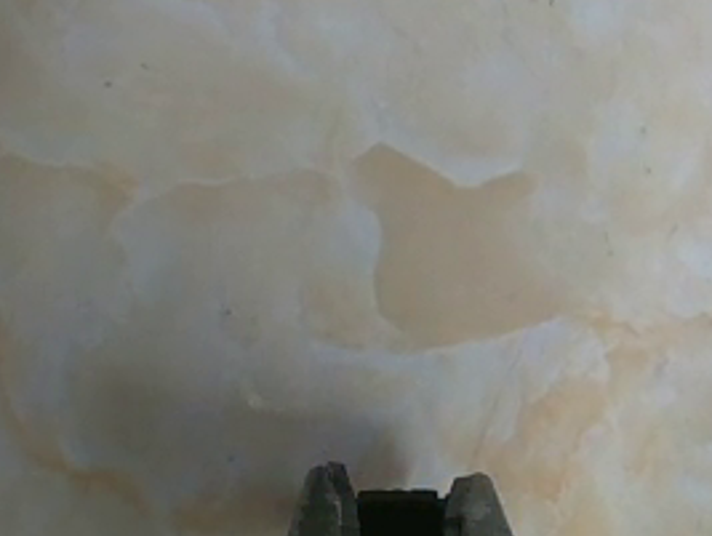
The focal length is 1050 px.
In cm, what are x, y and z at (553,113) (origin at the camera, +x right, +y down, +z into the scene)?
(3.2, -2.4, 16.8)

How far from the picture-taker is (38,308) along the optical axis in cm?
13.2

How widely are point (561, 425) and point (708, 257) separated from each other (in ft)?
0.14

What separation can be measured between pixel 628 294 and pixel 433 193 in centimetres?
4.3

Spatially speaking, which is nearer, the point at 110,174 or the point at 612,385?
the point at 110,174

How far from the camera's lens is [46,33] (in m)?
0.13

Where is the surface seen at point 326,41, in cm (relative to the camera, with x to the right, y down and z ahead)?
(-0.4, -3.1, 14.9)

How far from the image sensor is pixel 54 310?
0.437ft

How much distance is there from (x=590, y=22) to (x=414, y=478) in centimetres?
7.8

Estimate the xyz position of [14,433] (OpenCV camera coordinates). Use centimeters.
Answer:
(-4.3, 2.1, 13.1)

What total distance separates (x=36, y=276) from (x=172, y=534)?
0.04m

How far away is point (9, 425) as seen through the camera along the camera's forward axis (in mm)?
131

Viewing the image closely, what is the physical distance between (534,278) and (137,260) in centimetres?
6.5

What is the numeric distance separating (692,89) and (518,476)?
7.4cm

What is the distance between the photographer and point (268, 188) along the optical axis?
146mm

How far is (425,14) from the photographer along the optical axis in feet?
0.51

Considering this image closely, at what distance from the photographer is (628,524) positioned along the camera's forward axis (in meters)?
0.18

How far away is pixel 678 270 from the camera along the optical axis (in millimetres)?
183

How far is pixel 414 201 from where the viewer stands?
157mm
